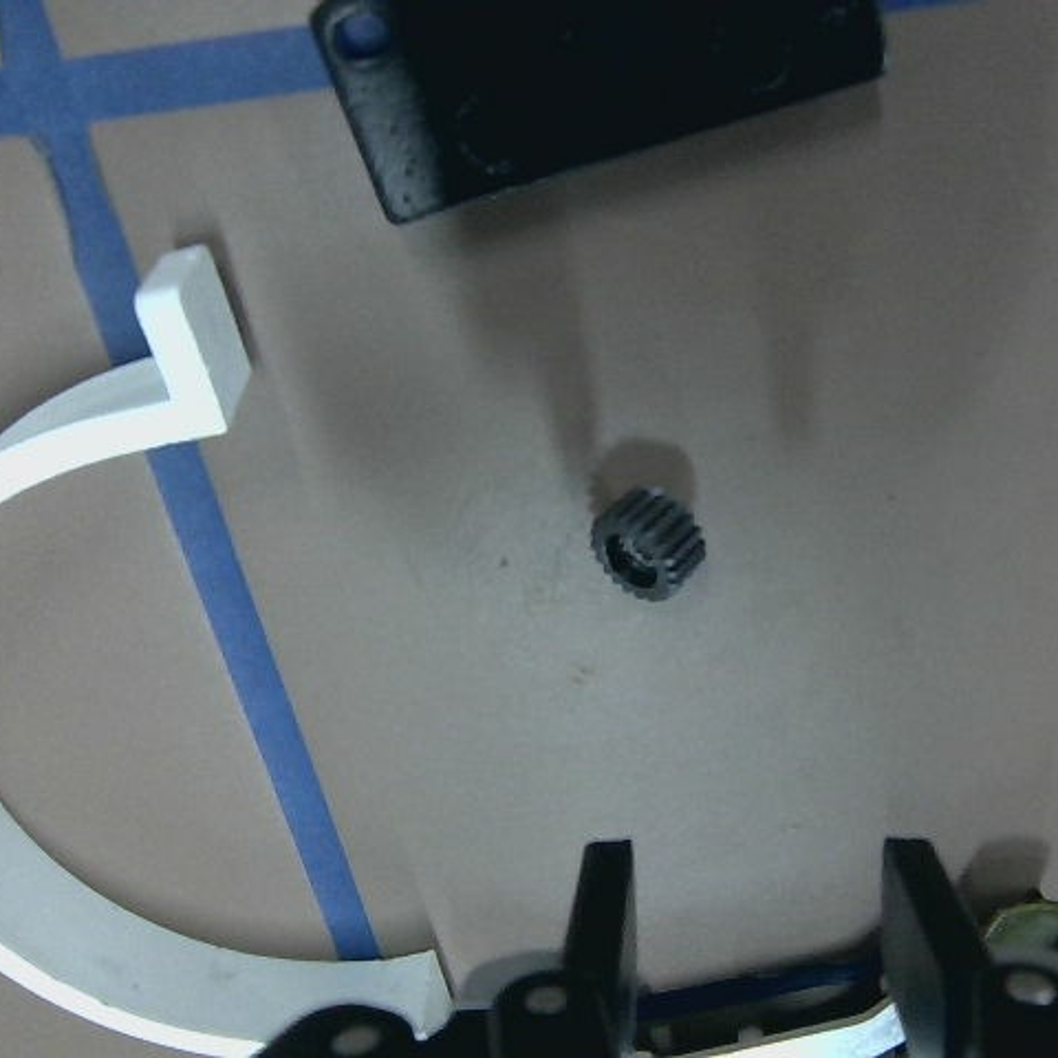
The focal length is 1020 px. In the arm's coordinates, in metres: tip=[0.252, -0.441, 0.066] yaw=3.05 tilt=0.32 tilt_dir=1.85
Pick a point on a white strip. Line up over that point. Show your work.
White strip: pixel (78, 452)
Going straight down, the gripper lands at: (693, 656)
Offset right in the picture ≈ -0.104 m
Offset up in the picture ≈ 0.065 m
Picture right, in the arm's axes = (cos(yaw), sin(yaw)) = (cos(3.05), sin(3.05)) = (-0.996, 0.091)
Picture up, in the arm's axes = (-sin(yaw), cos(yaw)) = (-0.091, -0.996)
Move = offset right × picture right + offset up × picture up = -0.104 × (-0.996, 0.091) + 0.065 × (-0.091, -0.996) = (0.098, -0.074) m
Target = tip + move = (0.252, -0.441) + (0.098, -0.074) = (0.350, -0.515) m
Length of the move = √(0.098² + (-0.074)²) = 0.123 m
Lined up before moving (within 0.02 m)? 0.123 ≥ 0.02, so no
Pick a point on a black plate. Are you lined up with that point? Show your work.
Black plate: pixel (609, 89)
Going straight down, the gripper lands at: (693, 656)
Offset right in the picture ≈ -0.014 m
Offset up in the picture ≈ 0.117 m
Picture right, in the arm's axes = (cos(yaw), sin(yaw)) = (cos(3.05), sin(3.05)) = (-0.996, 0.091)
Picture up, in the arm's axes = (-sin(yaw), cos(yaw)) = (-0.091, -0.996)
Move = offset right × picture right + offset up × picture up = -0.014 × (-0.996, 0.091) + 0.117 × (-0.091, -0.996) = (0.003, -0.118) m
Target = tip + move = (0.252, -0.441) + (0.003, -0.118) = (0.255, -0.559) m
Length of the move = √(0.003² + (-0.118)²) = 0.118 m
Lined up (within 0.02 m)? 0.118 ≥ 0.02, so no
